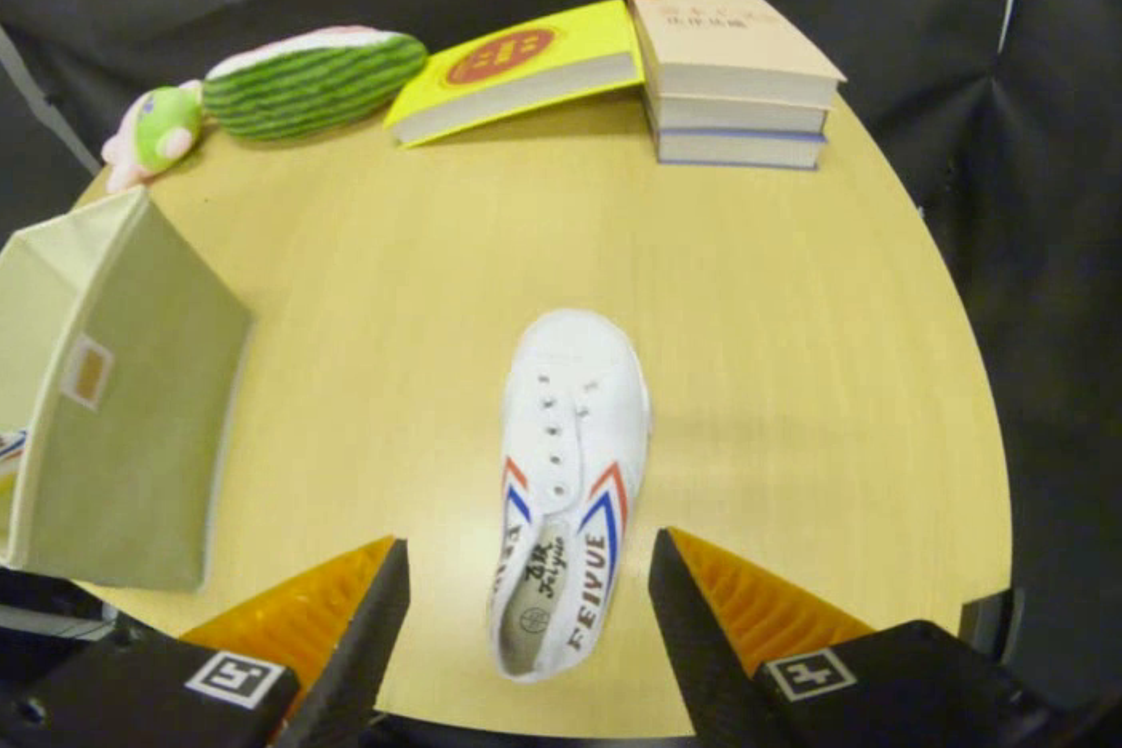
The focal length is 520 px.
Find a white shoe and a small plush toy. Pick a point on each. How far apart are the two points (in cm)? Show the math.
White shoe: at (579, 411), depth ≈ 27.9 cm
Small plush toy: at (152, 139), depth ≈ 49.8 cm
Offset across the image ≈ 63.5 cm
Depth offset = 49.8 - 27.9 = 21.9 cm
Straight-line distance = sqrt(offset across the image^2 + depth offset^2) = sqrt(63.5^2 + 21.9^2) = 67.2 cm
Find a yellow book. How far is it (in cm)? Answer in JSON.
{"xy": [564, 56], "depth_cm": 42.1}
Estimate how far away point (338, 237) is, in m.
0.454
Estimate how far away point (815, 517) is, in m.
0.283
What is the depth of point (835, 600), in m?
0.250
